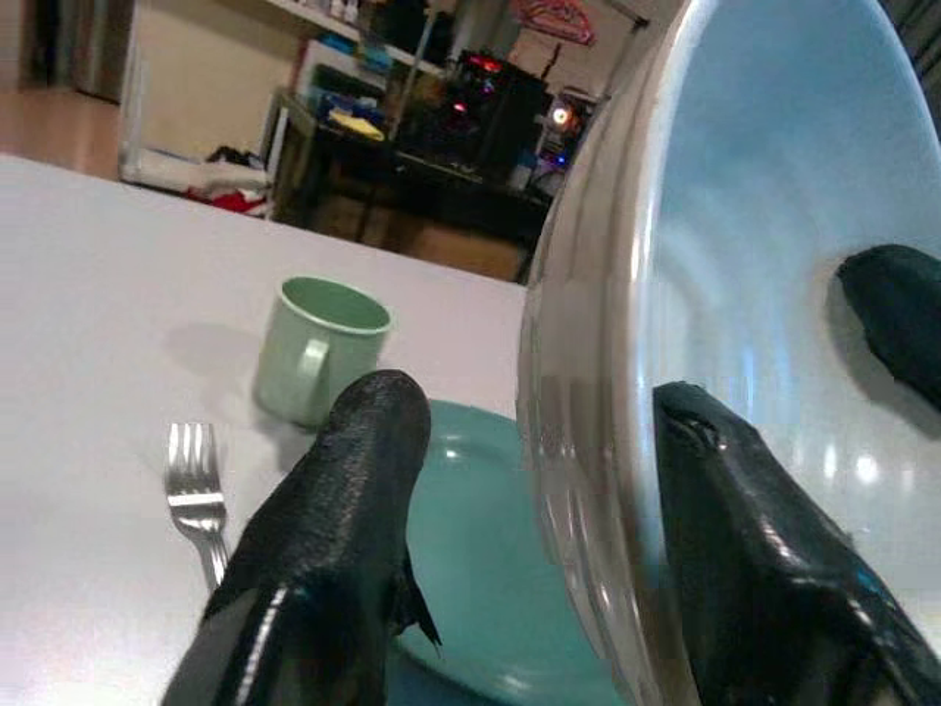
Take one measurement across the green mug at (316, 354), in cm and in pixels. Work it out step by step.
True size ~ 10.4 cm
Edge pixels: (291, 421), (344, 285)
Apparent size = sqrt((344 - 291)**2 + (421 - 285)**2) = 146 px
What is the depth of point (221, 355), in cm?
43.4
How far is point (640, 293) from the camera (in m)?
0.073
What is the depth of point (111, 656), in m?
0.224
